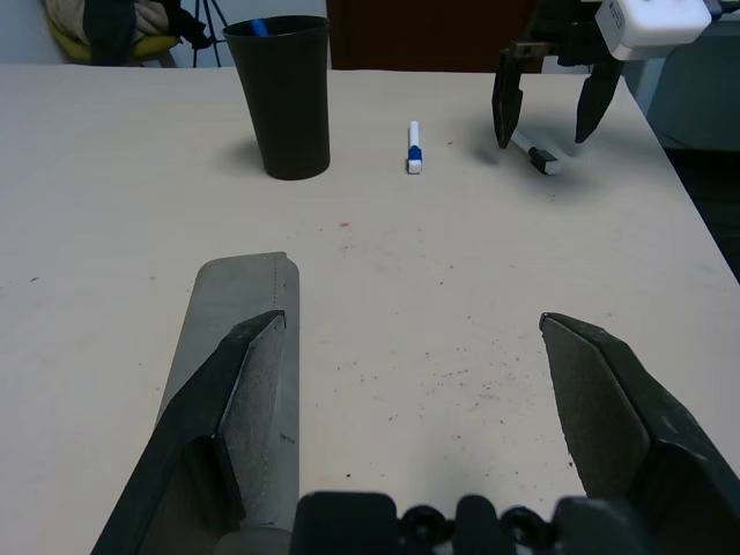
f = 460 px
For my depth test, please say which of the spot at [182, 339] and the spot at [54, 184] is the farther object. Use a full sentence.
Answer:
Comparing the spot at [54, 184] and the spot at [182, 339], the more distant object is the spot at [54, 184].
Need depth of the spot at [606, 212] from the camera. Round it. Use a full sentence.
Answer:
From the lens, the spot at [606, 212] is about 0.32 metres away.
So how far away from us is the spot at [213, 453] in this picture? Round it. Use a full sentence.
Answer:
The range from the camera to the spot at [213, 453] is 0.08 metres.
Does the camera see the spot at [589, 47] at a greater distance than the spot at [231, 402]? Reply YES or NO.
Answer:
YES
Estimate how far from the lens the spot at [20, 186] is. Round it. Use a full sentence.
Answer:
The spot at [20, 186] has a depth from the camera of 0.40 metres.
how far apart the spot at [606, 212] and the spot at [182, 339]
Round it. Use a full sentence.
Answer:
The estimated distance from the spot at [182, 339] to the spot at [606, 212] is 0.29 metres.
